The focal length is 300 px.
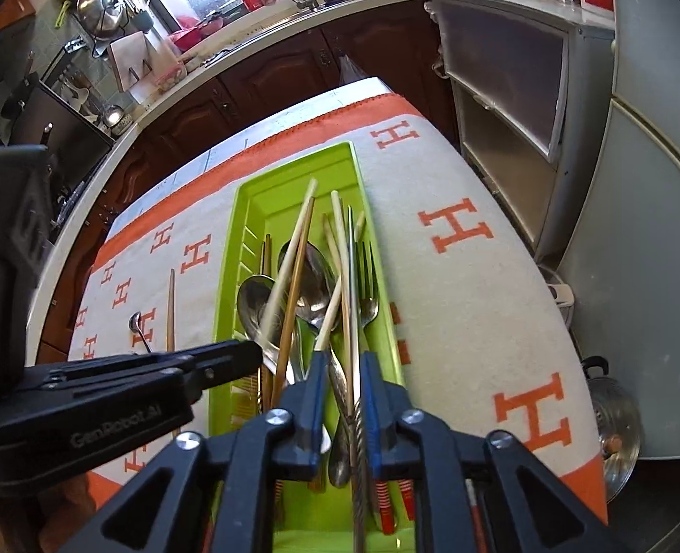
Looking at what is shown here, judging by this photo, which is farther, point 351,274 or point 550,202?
point 550,202

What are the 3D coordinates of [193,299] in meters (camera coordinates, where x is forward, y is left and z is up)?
(0.278, 0.153, -0.023)

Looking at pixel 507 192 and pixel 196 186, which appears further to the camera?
pixel 507 192

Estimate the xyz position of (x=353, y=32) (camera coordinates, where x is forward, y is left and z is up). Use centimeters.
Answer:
(69.2, -4.1, 77.2)

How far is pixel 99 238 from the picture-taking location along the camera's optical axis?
58.0 cm

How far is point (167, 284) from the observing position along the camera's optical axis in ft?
1.020

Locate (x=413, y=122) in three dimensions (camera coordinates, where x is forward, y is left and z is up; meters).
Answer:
(0.300, -0.085, 0.180)

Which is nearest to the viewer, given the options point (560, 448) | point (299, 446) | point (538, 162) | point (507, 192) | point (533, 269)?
point (299, 446)

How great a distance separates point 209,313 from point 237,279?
7.0cm

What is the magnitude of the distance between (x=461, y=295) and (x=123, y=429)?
0.627 ft

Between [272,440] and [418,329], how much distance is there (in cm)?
13.3

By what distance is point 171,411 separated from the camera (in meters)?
0.070

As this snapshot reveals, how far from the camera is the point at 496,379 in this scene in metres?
0.148

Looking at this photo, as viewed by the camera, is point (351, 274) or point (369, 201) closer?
point (351, 274)

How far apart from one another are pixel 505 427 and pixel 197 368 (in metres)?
0.159

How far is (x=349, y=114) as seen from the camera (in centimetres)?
35.7

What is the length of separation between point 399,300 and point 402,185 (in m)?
0.115

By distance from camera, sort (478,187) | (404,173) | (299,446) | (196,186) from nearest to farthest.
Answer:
1. (299,446)
2. (478,187)
3. (404,173)
4. (196,186)

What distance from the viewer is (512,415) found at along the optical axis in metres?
0.133

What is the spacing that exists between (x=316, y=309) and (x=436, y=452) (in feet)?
0.462

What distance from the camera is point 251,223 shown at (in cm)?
26.2

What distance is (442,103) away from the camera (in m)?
0.917

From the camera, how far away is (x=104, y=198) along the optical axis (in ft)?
2.005
